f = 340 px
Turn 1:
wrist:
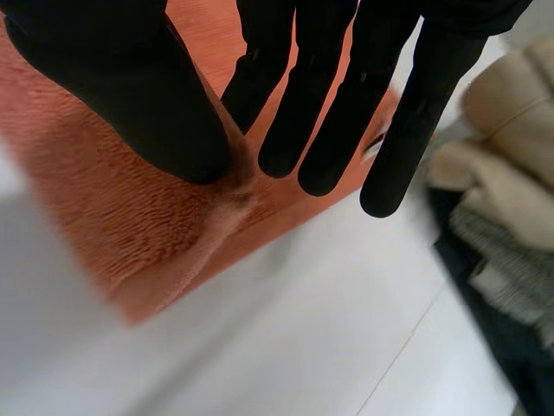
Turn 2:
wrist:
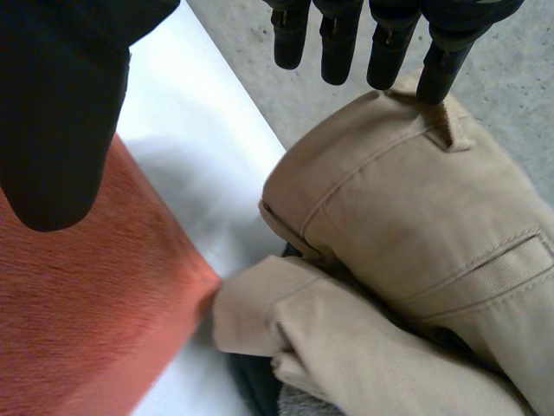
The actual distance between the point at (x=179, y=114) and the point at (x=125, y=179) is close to 0.13 meters.
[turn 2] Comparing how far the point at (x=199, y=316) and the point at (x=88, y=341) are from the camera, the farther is the point at (x=199, y=316).
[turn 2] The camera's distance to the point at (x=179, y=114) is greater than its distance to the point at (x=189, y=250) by 0.08 meters.
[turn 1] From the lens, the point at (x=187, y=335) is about 0.19 meters away.
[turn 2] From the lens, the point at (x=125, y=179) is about 0.21 meters away.
